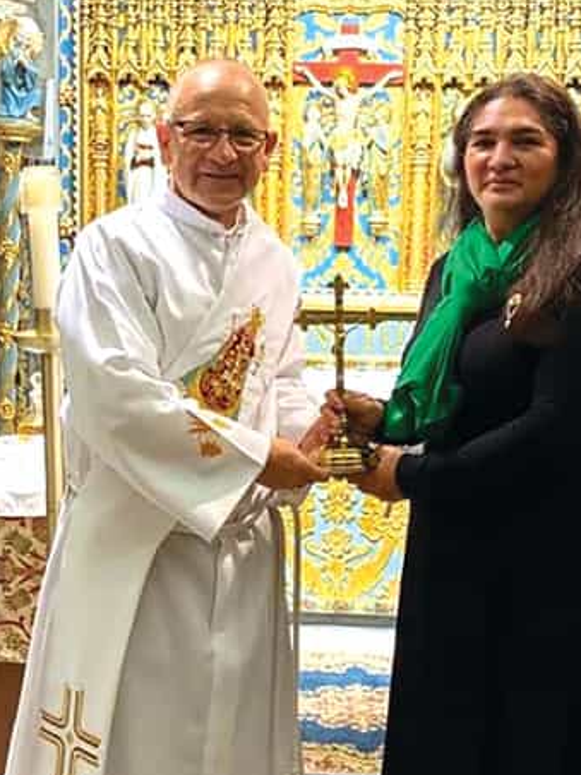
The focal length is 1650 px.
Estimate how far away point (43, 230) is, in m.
3.201
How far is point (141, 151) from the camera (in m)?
5.656
